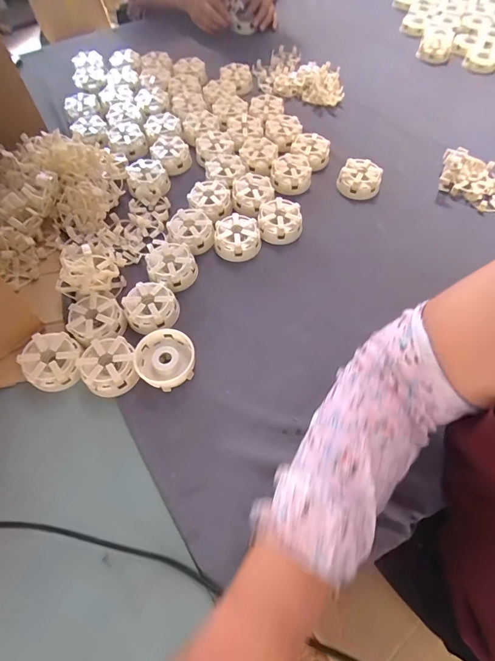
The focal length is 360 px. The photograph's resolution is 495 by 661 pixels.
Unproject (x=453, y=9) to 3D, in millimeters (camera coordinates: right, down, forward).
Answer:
(504, -783, 877)

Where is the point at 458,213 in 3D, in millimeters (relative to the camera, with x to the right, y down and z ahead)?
(330, -183, 564)

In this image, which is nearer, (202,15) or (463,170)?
(463,170)

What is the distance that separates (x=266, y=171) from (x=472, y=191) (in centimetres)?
32.7

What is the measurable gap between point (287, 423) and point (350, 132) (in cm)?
55.9

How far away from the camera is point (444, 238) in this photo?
537 mm

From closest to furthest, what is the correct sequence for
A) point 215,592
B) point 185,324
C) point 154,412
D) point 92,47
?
point 215,592 → point 154,412 → point 185,324 → point 92,47

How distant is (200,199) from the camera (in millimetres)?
547

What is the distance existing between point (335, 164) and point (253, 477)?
0.528 m

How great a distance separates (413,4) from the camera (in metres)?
0.906

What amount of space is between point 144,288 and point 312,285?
8.85 inches

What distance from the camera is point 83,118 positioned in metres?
0.666

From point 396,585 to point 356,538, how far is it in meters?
0.314

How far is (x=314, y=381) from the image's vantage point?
41.9 centimetres

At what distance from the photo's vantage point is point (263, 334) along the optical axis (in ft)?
1.489

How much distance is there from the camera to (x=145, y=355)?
1.395 feet

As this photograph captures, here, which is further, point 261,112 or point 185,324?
point 261,112

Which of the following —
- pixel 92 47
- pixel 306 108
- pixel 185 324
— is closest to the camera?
pixel 185 324

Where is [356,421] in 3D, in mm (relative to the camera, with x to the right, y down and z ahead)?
(86, 72, 284)

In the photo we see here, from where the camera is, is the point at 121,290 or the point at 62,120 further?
the point at 62,120

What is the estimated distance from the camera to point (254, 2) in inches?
38.06

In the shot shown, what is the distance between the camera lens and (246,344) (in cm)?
44.5

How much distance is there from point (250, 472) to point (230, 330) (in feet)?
0.557
